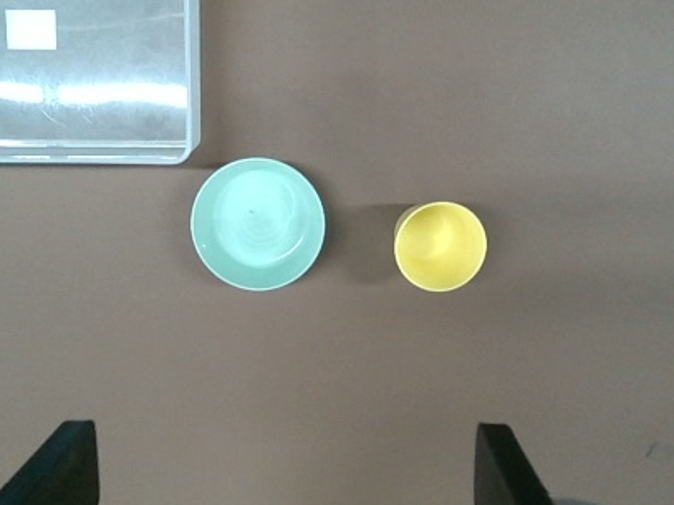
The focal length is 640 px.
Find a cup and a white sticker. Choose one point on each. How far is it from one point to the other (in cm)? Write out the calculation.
Cup: at (441, 237), depth ≈ 60.4 cm
White sticker: at (28, 28), depth ≈ 58.4 cm
Difference across the image ≈ 42.6 cm
Depth difference = 60.4 − 58.4 = 2.0 cm
Distance = √(difference across the image² + depth difference²) = √(42.6² + 2.0²) = 42.6 cm
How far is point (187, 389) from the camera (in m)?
0.631
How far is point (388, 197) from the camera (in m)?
0.614
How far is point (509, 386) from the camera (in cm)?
64.0
